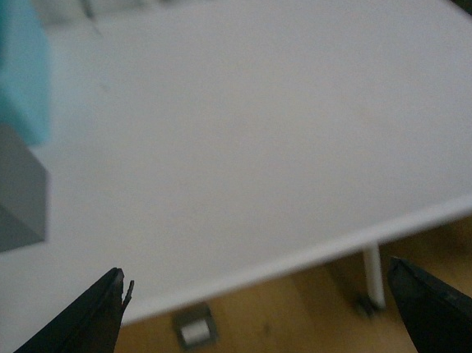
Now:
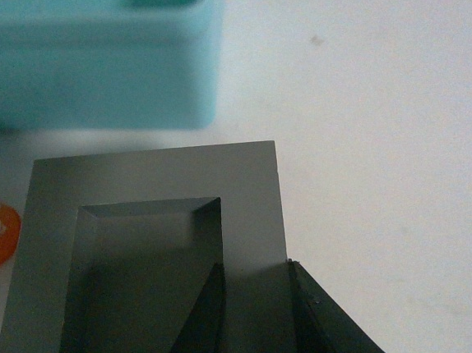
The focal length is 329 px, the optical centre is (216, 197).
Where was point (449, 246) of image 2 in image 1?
[179, 170]
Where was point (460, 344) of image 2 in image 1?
[188, 209]
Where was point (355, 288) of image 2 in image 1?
[134, 202]
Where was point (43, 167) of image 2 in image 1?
out of view
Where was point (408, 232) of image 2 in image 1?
[159, 170]
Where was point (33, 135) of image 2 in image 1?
out of view
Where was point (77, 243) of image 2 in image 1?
out of view
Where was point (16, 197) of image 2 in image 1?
out of view
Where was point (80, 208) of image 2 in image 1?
out of view
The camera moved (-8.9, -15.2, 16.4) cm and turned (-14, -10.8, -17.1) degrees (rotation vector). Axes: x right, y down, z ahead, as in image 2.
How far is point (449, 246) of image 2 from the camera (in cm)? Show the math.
Match in image 1: (179, 170)
Lens distortion: small
With the camera's turn undone = (179, 170) rotated by (14, 10.8, 17.1) degrees = (263, 86)
Parallax in x = 263 − 449 = -186 px
Pixels from centre = 263 − 216 = 47 px
Depth = (focal length × move right − pixels from centre × move ahead) / parallax = (329 × (-8.9) − 47 × 16.4) / (-186) = (-2928.1 − 770.8) / (-186) = -3698.9 / (-186) = 19.9 cm
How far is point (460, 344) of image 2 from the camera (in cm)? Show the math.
Match in image 1: (188, 209)
Lens distortion: small
With the camera's turn undone = (188, 209) rotated by (14, 10.8, 17.1) degrees = (260, 129)
Parallax in y = 129 − 344 = -215 px
Pixels from centre = 129 − 197 = -68 px
Depth = (focal length × move down − pixels from centre × move ahead) / parallax = (329 × (-15.2) − (-68) × 16.4) / (-215) = (-5000.8 − (-1115.2)) / (-215) = -3885.6 / (-215) = 18.1 cm
